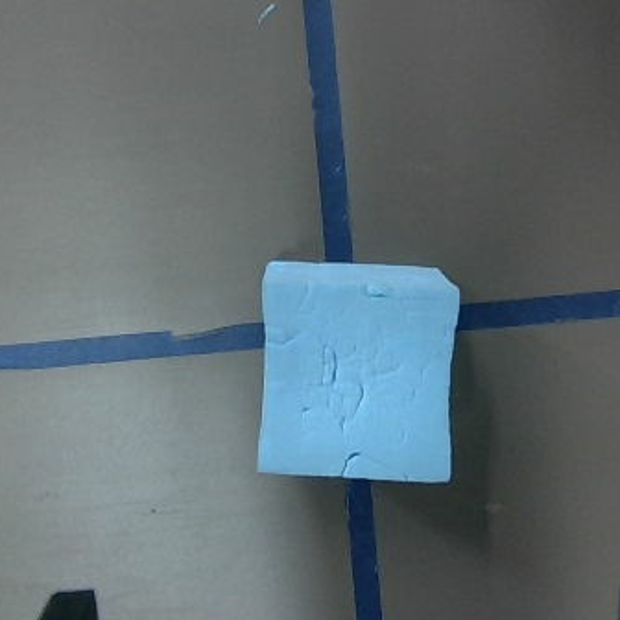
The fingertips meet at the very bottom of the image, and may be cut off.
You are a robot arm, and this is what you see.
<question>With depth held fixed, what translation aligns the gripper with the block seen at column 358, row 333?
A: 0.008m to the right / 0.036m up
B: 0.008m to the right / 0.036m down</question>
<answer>A</answer>
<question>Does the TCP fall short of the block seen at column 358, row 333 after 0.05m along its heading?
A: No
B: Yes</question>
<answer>B</answer>
